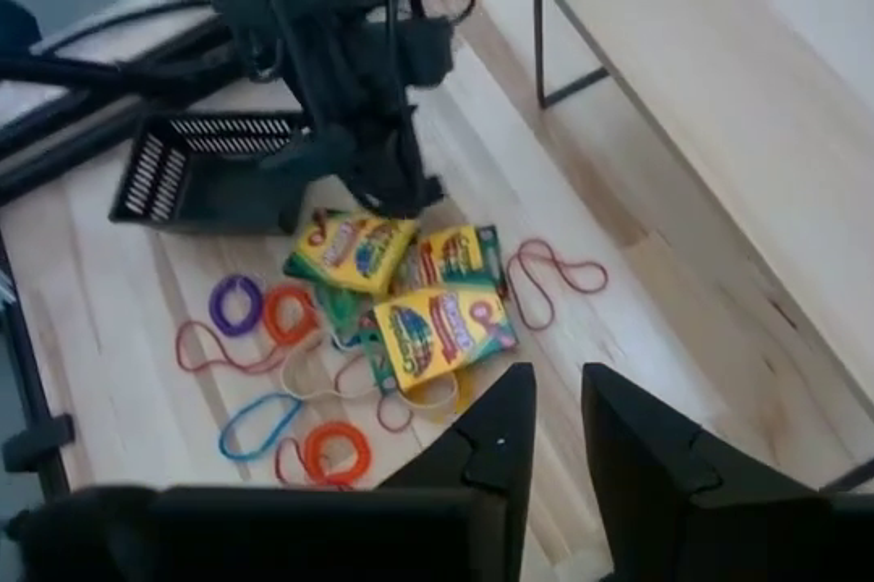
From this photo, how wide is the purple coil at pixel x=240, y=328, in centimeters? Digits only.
5.0
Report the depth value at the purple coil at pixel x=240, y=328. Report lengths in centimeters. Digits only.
45.6
